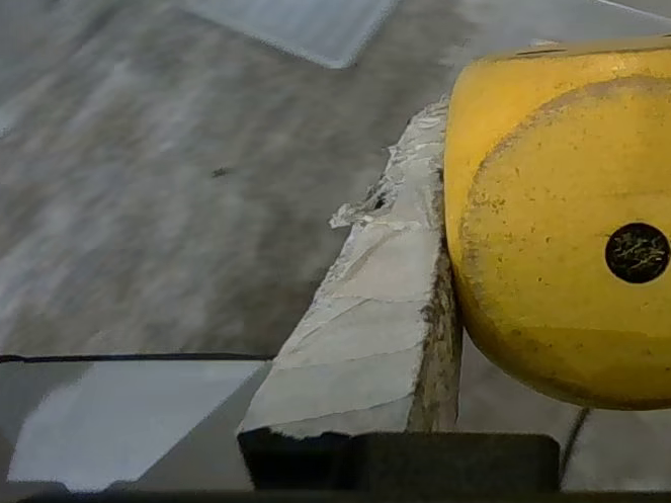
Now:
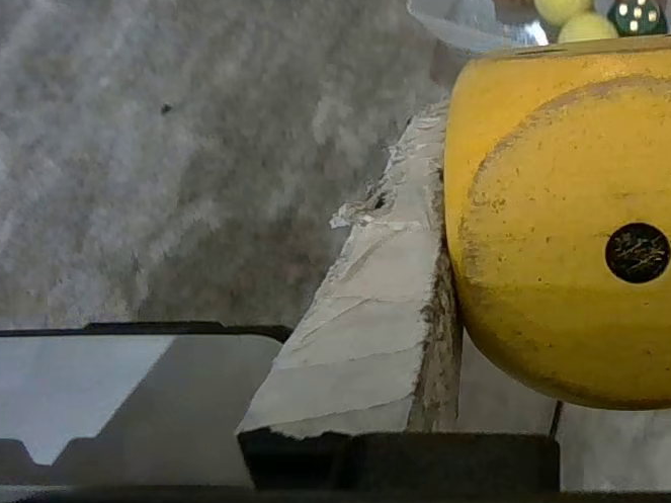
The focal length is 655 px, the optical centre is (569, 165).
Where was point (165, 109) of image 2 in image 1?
[218, 173]
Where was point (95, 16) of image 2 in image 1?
[164, 88]
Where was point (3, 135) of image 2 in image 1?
[67, 191]
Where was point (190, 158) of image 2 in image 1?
[236, 219]
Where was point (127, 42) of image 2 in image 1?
[190, 111]
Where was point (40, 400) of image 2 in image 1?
[94, 420]
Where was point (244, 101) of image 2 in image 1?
[291, 169]
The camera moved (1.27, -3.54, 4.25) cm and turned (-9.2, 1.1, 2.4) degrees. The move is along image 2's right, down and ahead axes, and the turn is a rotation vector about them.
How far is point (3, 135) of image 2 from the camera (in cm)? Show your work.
Match in image 1: (67, 191)
Lens distortion: too large to triangulate
Estimated depth ≈ 73.5 cm
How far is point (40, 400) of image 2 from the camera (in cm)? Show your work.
Match in image 1: (94, 420)
Lens distortion: small
Without the rotation = (94, 420) rotated by (9.2, -1.1, -2.4) degrees = (108, 326)
Parallax in y = 326 - 400 = -74 px
Pixels from centre = 326 - 165 = 161 px
Depth = (focal length × move down - pixels from centre × move ahead) / parallax = (655 × (-3.54) - 161 × 4.25) / (-74) = (-2318.7 - 684.25) / (-74) = -3002.95 / (-74) = 40.6 cm
